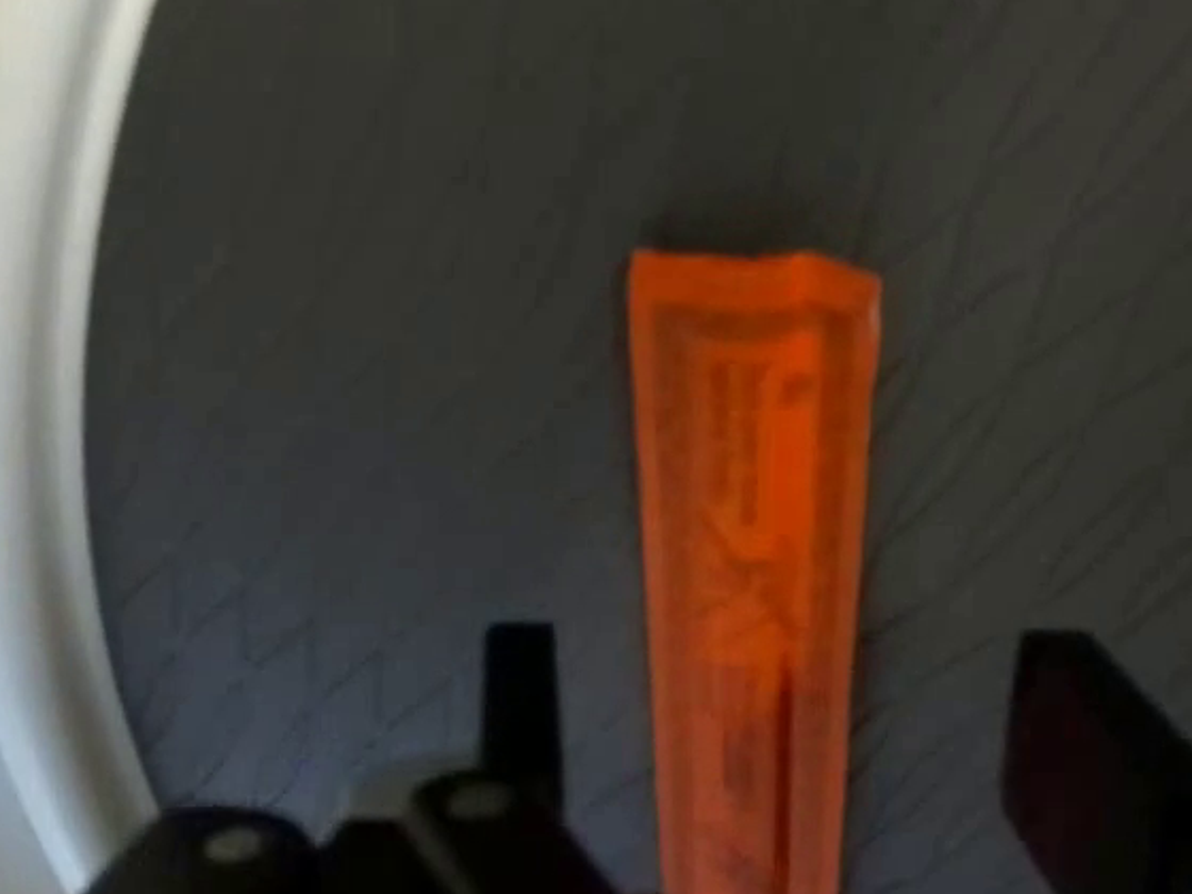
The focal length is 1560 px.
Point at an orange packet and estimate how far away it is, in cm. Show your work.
Location: (754, 573)
Opposite edges: (648, 655), (854, 655)
Span in the image = 854 - 648 = 206 px
True span: about 2.5 cm
Distance from the camera = focal length * true span / span in the image = 1560 * 2.5 / 206 = 18.9 cm
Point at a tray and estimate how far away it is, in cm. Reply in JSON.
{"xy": [7, 422], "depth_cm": 19.4}
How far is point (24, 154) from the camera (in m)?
0.17
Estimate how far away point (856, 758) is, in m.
0.21
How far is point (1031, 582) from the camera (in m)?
0.18
